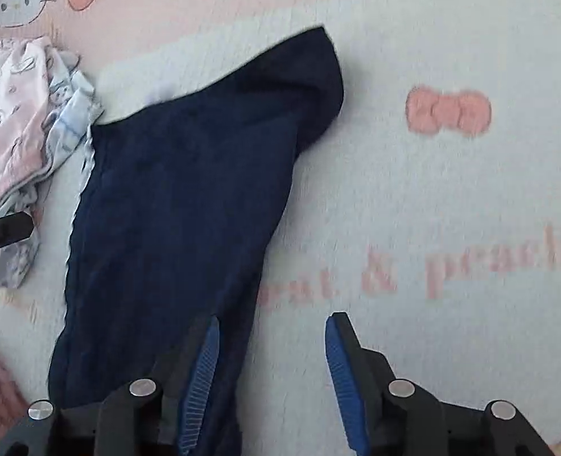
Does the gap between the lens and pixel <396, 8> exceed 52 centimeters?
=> Nope
